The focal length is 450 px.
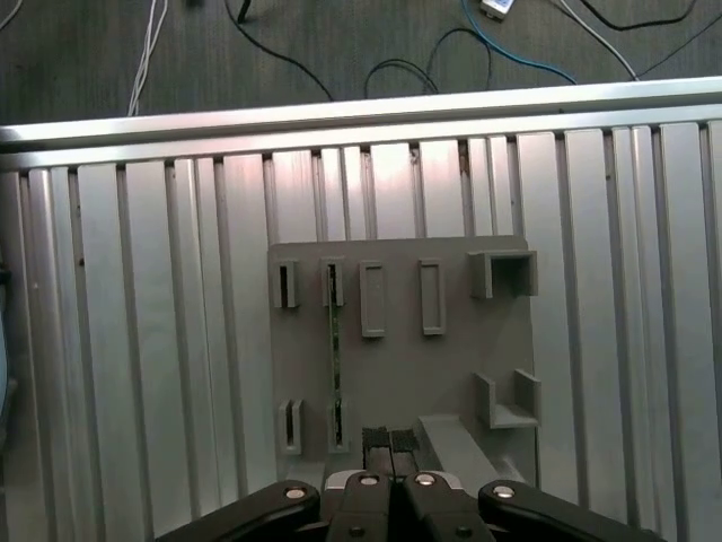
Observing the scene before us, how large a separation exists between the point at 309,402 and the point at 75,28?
1.356 m

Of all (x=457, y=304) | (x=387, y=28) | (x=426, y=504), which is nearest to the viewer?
(x=426, y=504)

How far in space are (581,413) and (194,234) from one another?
1.133 feet

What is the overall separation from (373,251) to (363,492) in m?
0.257

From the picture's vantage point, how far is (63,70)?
1196 mm

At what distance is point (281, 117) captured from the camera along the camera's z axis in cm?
35.6

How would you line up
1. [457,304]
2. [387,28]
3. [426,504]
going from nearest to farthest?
1. [426,504]
2. [457,304]
3. [387,28]

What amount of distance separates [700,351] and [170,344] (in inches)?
16.86

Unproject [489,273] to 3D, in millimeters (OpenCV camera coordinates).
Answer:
(92, -3, 316)

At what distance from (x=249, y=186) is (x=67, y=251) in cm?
15.7

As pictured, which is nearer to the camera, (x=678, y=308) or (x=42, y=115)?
(x=678, y=308)

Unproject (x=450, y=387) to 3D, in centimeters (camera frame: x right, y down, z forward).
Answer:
(7.2, 8.7, 35.3)

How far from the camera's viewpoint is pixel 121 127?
0.356m

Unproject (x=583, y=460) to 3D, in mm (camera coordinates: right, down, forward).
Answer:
(184, 149, 362)

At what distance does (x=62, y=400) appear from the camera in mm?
356

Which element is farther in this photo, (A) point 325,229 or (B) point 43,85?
(B) point 43,85

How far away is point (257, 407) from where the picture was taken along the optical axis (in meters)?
0.358

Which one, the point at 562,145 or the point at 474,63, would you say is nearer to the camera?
the point at 562,145

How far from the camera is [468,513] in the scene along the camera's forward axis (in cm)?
9.5

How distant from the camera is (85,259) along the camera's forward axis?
0.358 m

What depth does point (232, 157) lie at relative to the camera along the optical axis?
1.178 ft

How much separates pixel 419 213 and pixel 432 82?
96.7cm

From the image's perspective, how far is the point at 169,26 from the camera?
1193 millimetres
